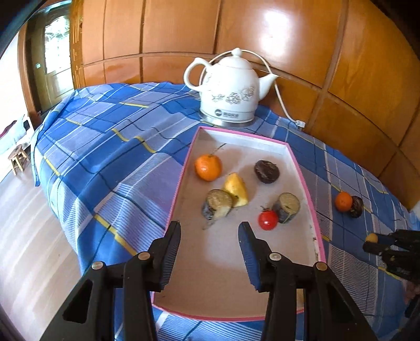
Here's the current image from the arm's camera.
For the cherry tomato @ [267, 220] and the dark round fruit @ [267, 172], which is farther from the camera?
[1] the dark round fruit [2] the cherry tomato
1
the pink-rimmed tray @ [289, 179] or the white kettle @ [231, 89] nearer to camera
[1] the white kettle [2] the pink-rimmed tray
2
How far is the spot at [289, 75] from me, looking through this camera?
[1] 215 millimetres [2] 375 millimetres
2
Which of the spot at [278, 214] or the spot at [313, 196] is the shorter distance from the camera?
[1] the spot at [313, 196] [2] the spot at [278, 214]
2
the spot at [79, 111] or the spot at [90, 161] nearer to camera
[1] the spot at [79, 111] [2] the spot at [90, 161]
2
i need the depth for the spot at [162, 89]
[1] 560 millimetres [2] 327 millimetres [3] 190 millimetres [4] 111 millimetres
1
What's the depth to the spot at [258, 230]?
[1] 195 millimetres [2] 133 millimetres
1
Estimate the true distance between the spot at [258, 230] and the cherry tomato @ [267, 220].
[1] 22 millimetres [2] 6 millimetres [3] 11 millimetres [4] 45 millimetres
1
